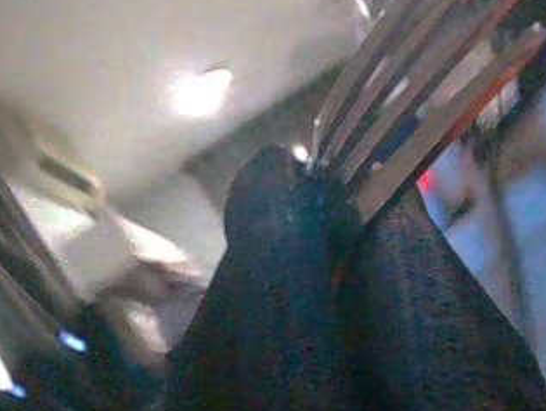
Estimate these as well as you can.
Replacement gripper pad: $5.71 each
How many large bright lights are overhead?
one
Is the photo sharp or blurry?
blurry and grainy
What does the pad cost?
The replacement gripper pad costs $5.71.
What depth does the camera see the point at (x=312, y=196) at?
~8.3 cm
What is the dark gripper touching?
something with long thin prongs
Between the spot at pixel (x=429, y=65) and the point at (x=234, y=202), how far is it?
~3.0 cm
